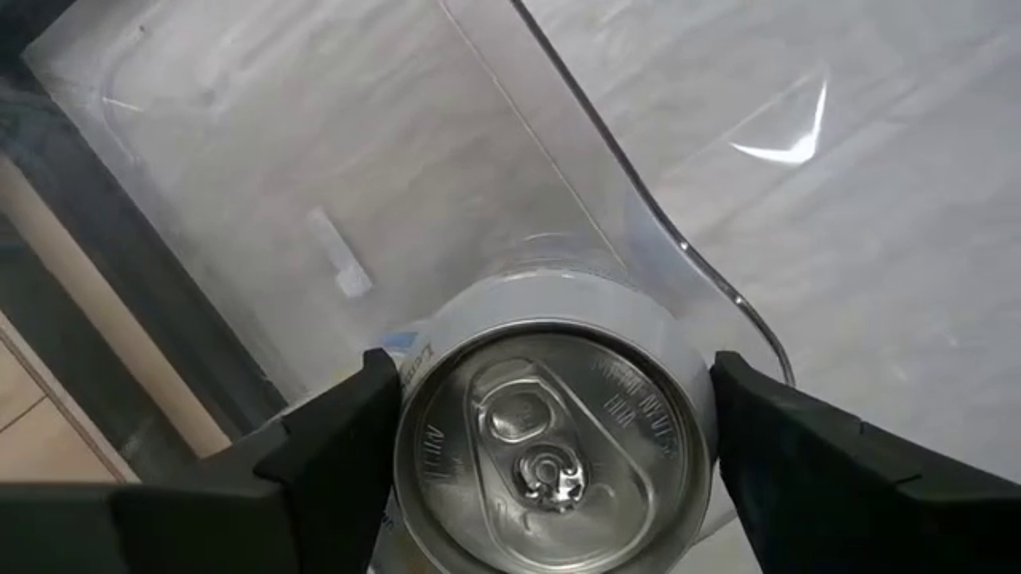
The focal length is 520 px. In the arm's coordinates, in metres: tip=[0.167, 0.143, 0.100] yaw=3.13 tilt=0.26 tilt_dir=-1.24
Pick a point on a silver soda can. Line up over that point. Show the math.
Silver soda can: pixel (549, 447)
Where the gripper would land: (562, 382)
Offset right in the image ≈ -0.002 m
Offset up in the image ≈ -0.009 m
Image right, in the arm's axes = (cos(yaw), sin(yaw)) = (cos(3.13), sin(3.13)) = (-1.000, 0.012)
Image up, in the arm's axes = (-sin(yaw), cos(yaw)) = (-0.012, -1.000)
Move = offset right × image right + offset up × image up = -0.002 × (-1.000, 0.012) + (-0.009) × (-0.012, -1.000) = (0.002, 0.009) m
Goal = tip + move = (0.167, 0.143) + (0.002, 0.009) = (0.169, 0.152) m
Length of the move = √(0.002² + 0.009²) = 0.009 m
Lined up before the move (within 0.02 m)? 0.009 < 0.02, so yes
